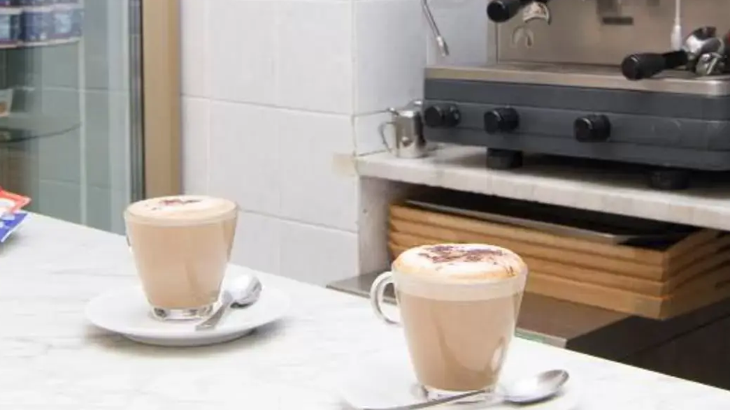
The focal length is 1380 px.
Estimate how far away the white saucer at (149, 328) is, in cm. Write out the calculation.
Opposite edges: (86, 310), (283, 318)
Actual size: about 15.8 cm
Apparent size = sqrt((283 - 86)^2 + (318 - 310)^2) = 197 px
Distance from the camera = focal length * actual size / apparent size = 1380 * 15.8 / 197 = 110.7 cm
